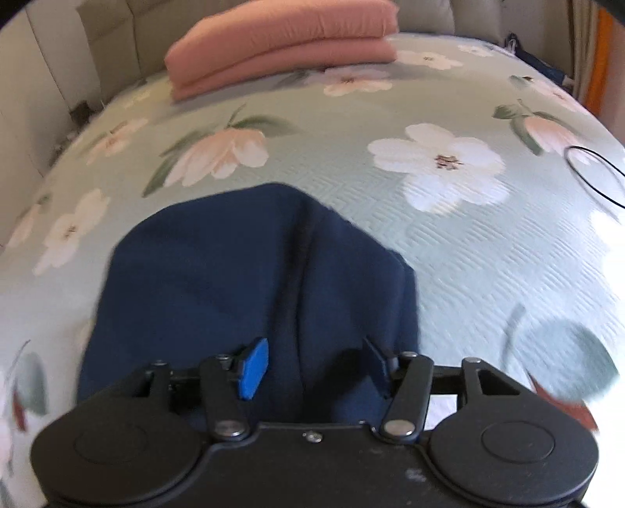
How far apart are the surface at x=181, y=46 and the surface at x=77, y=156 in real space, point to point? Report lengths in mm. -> Somewhere around 459 mm.
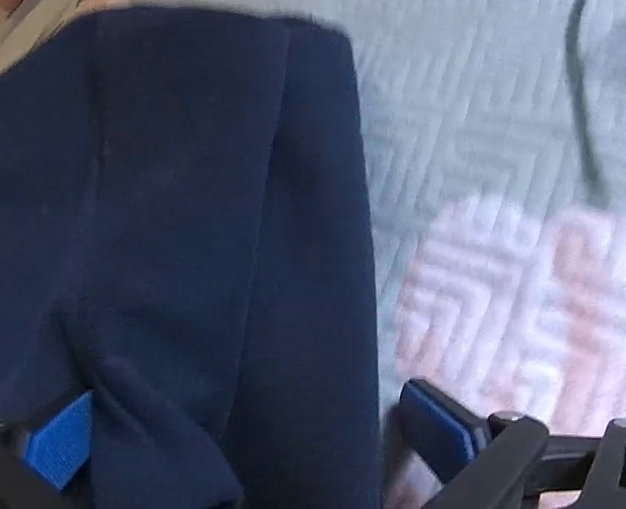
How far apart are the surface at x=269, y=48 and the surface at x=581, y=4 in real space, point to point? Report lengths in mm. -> Somewhere around 126 mm.
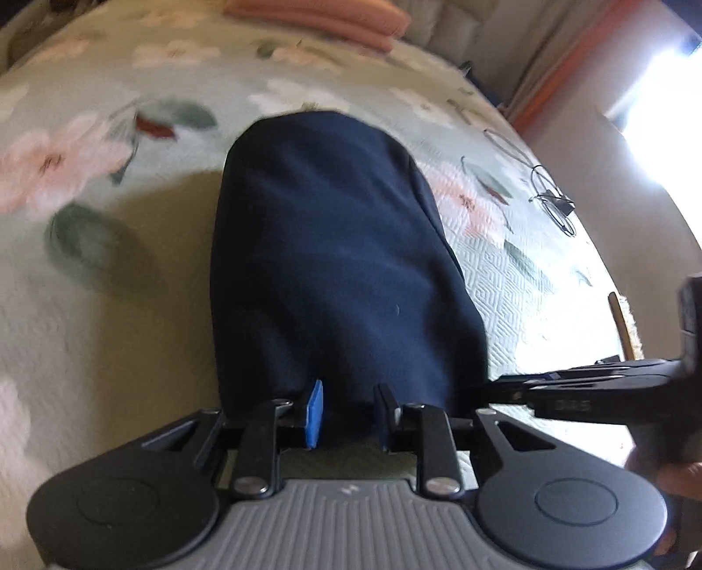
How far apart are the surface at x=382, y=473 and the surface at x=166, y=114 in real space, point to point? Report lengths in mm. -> Somewhere around 510 mm.
